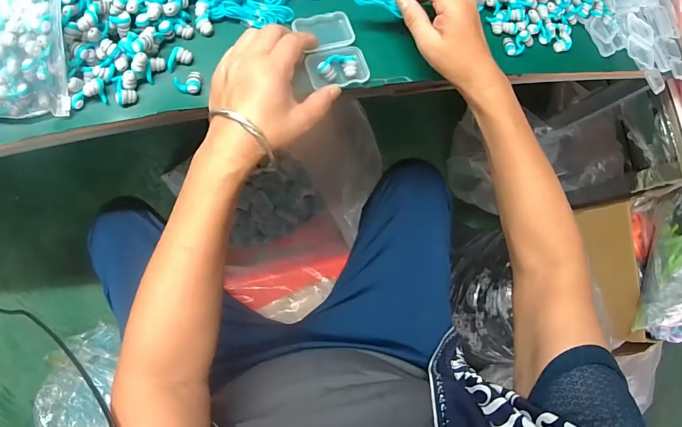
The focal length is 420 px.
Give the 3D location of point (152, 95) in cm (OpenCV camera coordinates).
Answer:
(-16.3, -10.1, 32.4)

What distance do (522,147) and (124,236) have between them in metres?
0.476

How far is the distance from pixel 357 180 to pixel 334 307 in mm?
221

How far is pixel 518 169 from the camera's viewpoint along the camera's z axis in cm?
34.4

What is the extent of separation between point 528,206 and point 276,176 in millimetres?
710

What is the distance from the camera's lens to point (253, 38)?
1.037 ft

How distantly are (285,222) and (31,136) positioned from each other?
68.7 centimetres

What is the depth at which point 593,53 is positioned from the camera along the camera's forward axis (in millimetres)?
461

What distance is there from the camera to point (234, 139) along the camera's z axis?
30.0 cm

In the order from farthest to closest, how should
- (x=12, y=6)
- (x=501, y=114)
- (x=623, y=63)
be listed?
1. (x=623, y=63)
2. (x=501, y=114)
3. (x=12, y=6)

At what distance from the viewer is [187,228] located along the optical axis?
0.292 meters

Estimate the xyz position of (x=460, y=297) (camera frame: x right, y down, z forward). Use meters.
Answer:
(0.303, 0.214, 1.006)

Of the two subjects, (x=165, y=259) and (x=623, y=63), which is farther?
(x=623, y=63)

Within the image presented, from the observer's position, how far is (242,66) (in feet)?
0.997

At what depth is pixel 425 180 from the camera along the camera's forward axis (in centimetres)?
61.0

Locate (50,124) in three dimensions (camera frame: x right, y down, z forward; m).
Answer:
(-0.255, -0.074, 0.296)

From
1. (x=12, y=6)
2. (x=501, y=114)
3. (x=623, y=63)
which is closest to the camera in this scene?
(x=12, y=6)

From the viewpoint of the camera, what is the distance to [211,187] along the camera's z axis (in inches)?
11.69

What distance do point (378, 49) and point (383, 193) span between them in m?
0.260

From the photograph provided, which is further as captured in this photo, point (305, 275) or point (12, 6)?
point (305, 275)

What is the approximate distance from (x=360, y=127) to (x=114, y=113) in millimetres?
384

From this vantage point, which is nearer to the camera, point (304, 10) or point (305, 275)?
point (304, 10)

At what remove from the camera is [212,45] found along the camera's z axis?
343mm
